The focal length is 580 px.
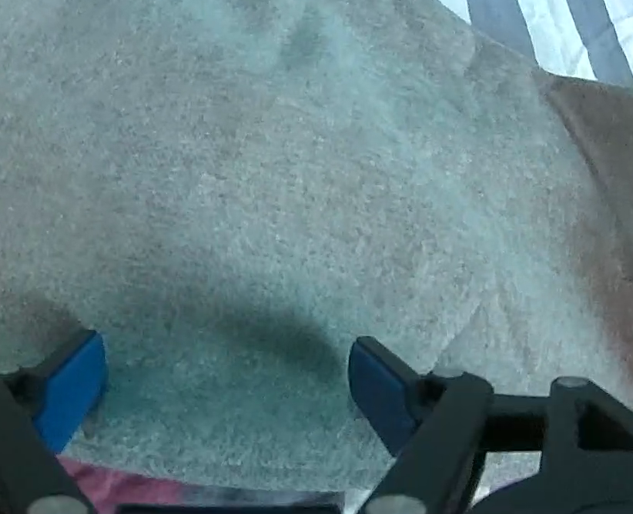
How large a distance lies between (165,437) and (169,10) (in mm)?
143

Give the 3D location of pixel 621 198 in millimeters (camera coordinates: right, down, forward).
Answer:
(137, -23, 228)

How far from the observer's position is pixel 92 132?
162mm

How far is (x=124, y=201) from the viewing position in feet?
0.52

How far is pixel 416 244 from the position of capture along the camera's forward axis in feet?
0.60

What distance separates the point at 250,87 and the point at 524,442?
0.14 meters

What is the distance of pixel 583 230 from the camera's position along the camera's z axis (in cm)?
22.0

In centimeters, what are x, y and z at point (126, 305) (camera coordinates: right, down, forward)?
(-5.2, 1.4, 15.1)

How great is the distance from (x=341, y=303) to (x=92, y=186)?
8.1 cm

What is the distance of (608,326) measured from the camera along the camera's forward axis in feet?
0.68

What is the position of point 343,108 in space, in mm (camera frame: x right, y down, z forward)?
(10, -51, 192)

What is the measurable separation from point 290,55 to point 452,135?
0.07 metres

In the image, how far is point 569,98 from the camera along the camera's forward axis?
250 millimetres

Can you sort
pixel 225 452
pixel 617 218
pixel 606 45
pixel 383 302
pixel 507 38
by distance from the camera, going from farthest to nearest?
pixel 606 45 → pixel 507 38 → pixel 617 218 → pixel 383 302 → pixel 225 452

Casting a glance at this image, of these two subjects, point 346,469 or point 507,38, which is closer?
point 346,469

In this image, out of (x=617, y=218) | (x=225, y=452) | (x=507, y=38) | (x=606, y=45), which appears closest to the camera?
(x=225, y=452)

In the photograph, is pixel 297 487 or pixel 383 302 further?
pixel 383 302

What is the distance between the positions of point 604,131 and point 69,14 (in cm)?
23.2

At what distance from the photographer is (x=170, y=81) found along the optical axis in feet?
0.57

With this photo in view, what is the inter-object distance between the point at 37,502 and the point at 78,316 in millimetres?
93

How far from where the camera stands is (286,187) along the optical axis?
0.17 meters

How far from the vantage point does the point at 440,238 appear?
186 mm

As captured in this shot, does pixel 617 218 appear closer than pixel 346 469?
No
